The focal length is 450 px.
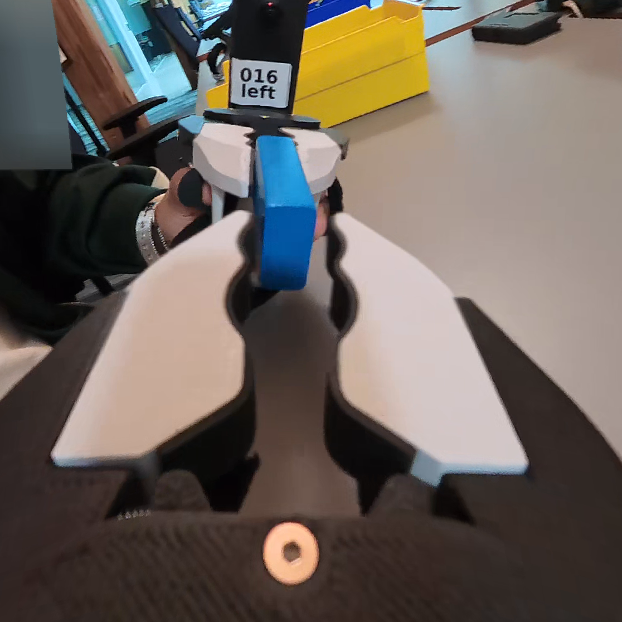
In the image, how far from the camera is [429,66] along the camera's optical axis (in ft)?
2.070

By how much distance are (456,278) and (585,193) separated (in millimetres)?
113

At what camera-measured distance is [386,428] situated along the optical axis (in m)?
0.073

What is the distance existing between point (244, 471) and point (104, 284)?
0.337 meters

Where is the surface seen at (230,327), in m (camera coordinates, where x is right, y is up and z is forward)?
(-0.016, -0.002, 0.087)

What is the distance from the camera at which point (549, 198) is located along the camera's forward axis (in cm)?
31.0

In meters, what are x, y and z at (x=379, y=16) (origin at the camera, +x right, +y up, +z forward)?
(0.107, 0.463, 0.637)

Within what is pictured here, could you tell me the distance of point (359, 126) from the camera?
0.540 m

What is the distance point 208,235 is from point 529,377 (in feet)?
0.251

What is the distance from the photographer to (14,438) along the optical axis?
0.068 meters

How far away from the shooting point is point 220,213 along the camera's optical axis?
0.641 feet

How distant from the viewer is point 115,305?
0.091 meters

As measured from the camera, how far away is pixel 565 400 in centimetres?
7.9

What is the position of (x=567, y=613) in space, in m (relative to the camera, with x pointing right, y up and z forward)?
(0.026, -0.030, 0.053)

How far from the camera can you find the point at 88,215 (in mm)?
353
